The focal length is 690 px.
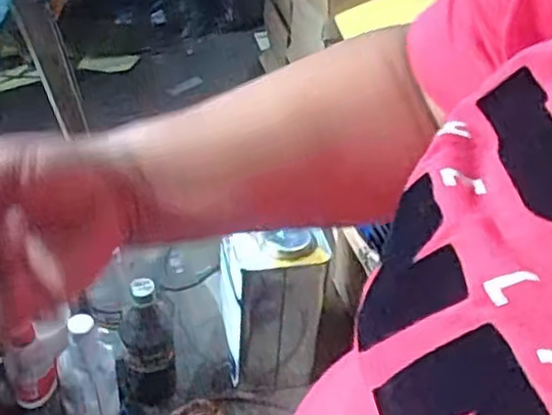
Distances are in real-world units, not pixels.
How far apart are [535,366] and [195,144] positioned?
23.9cm

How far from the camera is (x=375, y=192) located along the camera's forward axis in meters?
0.37

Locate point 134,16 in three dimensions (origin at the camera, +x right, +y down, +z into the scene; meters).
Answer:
(-0.325, -0.437, 1.555)

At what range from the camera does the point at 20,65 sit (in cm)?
149.3

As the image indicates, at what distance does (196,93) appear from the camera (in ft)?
4.94

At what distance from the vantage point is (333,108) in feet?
1.23

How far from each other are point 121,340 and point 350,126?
0.52 m

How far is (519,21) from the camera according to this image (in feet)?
0.78

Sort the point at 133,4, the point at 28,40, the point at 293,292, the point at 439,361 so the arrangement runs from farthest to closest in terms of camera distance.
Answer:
1. the point at 133,4
2. the point at 28,40
3. the point at 293,292
4. the point at 439,361

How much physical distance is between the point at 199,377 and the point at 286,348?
4.98 inches

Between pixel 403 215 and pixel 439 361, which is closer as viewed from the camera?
pixel 439 361

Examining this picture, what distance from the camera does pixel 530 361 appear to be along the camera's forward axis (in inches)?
6.32

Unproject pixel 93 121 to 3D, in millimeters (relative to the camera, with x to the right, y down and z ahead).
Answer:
(-376, -179, 1385)

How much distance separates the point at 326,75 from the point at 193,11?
1.34m

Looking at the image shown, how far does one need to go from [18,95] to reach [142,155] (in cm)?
122.2

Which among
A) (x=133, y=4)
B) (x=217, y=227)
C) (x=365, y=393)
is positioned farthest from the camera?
(x=133, y=4)

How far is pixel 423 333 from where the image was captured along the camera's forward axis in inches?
7.46

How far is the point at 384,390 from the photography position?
202 mm

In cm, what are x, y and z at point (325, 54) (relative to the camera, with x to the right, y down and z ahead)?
(2.6, -8.4, 38.7)

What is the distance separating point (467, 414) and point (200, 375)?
788 millimetres

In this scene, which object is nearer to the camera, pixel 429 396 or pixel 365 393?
pixel 429 396

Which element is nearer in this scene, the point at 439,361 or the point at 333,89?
the point at 439,361

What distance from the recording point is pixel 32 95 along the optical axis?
57.52 inches
